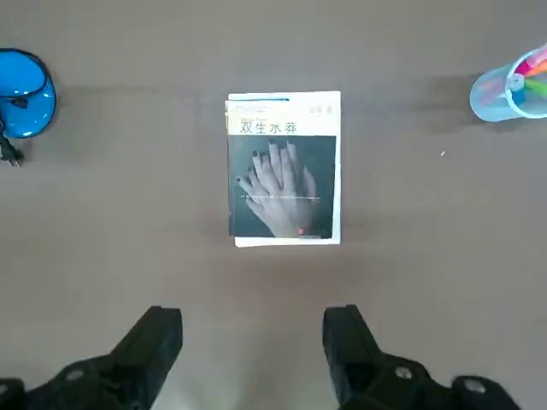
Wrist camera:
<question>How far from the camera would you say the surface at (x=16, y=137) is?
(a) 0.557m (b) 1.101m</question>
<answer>(a) 0.557m</answer>
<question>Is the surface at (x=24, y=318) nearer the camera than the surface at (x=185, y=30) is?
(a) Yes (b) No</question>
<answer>(b) No</answer>
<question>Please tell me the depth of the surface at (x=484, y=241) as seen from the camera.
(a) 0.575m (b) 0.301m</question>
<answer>(a) 0.575m</answer>
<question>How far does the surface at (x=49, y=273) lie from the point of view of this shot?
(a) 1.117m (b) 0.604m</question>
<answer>(b) 0.604m</answer>
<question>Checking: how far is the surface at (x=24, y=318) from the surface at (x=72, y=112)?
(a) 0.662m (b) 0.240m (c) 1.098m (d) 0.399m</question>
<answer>(d) 0.399m</answer>
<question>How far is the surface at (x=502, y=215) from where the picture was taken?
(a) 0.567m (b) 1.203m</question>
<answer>(a) 0.567m</answer>
